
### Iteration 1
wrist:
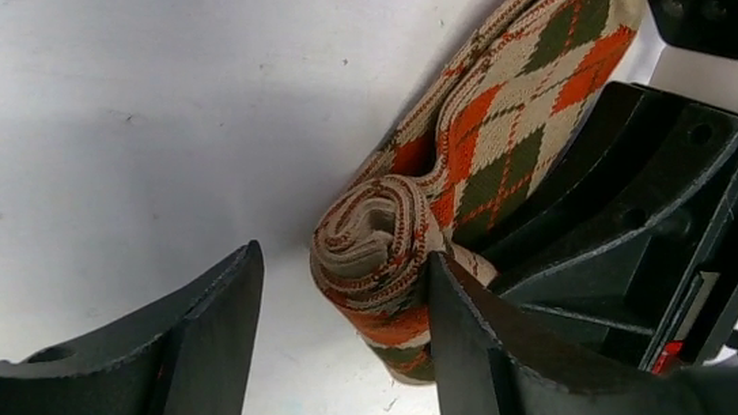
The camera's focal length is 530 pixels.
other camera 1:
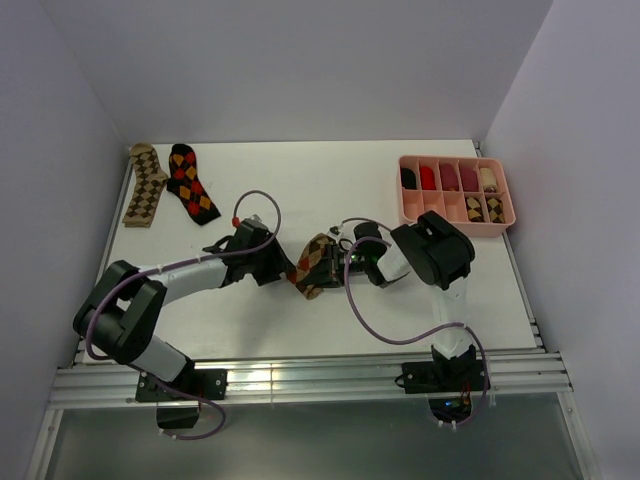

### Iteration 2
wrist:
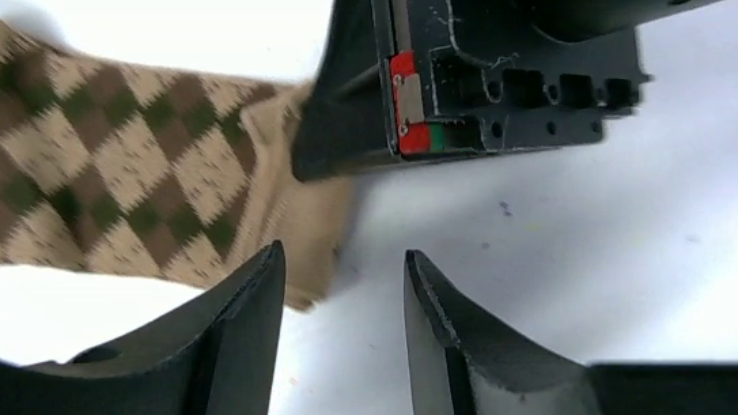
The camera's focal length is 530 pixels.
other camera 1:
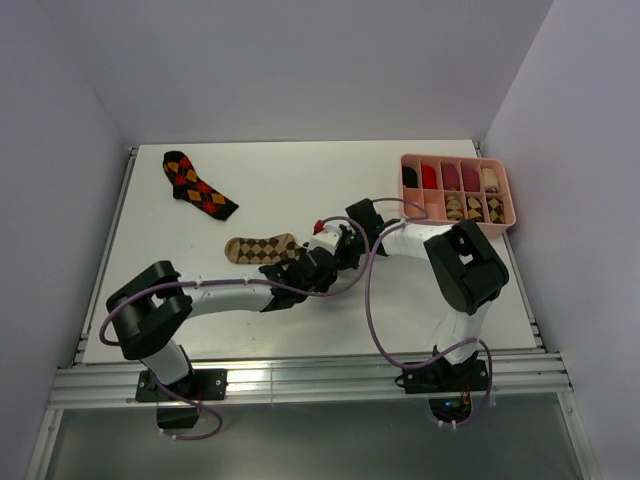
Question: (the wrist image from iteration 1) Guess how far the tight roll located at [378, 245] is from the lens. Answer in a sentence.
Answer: The image puts the tight roll located at [378, 245] at a depth of 15 cm.

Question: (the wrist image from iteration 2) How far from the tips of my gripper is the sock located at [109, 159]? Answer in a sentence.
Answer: Measured at the fingertips, my distance to the sock located at [109, 159] is 11 cm.

